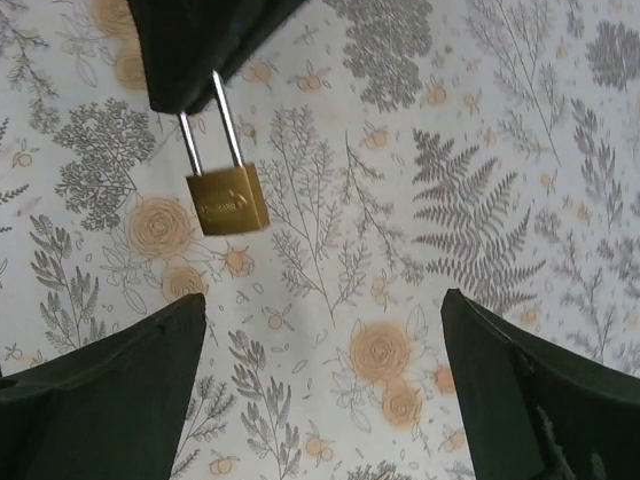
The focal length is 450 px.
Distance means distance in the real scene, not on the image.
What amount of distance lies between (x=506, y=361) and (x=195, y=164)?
136mm

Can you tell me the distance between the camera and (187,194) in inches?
11.76

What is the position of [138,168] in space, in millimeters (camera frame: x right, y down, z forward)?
(-118, -46, 294)

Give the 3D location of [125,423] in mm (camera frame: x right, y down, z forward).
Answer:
(-40, 37, 91)

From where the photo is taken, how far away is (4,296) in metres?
0.275

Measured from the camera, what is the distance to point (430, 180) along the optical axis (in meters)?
0.332

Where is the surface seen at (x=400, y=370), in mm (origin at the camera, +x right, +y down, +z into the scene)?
(58, 93, 319)

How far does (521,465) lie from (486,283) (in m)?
0.261

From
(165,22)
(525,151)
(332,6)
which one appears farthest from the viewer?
(525,151)

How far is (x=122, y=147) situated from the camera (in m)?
0.293

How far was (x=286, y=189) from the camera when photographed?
0.311 m

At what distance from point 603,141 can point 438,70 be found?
0.152 m

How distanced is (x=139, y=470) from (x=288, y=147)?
0.245 m

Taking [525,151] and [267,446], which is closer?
[267,446]

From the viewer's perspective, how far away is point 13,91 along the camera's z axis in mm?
283

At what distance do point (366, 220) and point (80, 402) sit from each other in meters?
0.259

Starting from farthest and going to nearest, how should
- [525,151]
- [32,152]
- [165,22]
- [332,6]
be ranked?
[525,151], [332,6], [32,152], [165,22]

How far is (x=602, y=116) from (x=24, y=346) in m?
0.454

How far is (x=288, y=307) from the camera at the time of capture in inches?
12.07

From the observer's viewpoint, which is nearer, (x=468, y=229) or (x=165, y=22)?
(x=165, y=22)

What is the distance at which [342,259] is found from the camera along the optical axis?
1.035 feet

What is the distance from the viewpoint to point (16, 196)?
0.917 feet

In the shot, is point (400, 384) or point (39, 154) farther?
point (400, 384)
